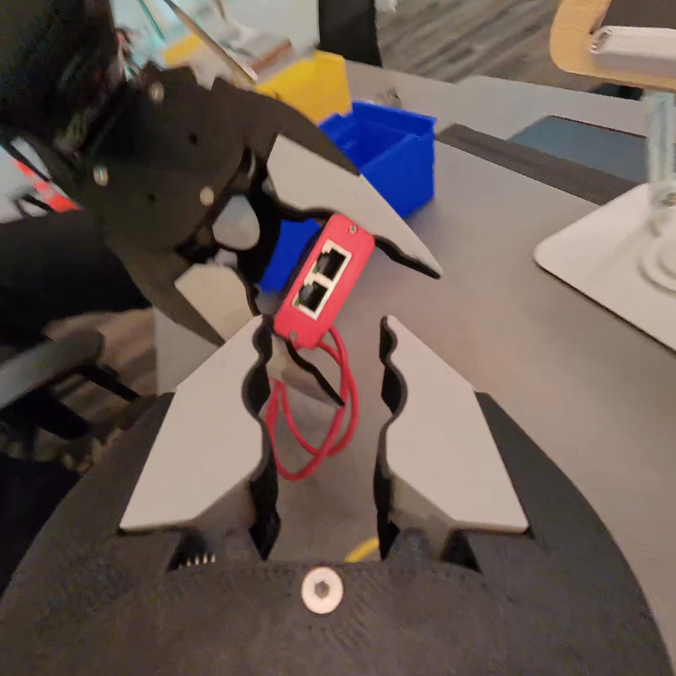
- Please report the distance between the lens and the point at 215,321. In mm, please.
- 164 mm
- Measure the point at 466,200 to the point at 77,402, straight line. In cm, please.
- 199.5 cm
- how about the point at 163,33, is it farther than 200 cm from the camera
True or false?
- true
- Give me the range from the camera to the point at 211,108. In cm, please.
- 14.8 cm
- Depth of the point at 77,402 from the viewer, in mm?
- 1692 mm
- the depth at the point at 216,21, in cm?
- 384.1 cm
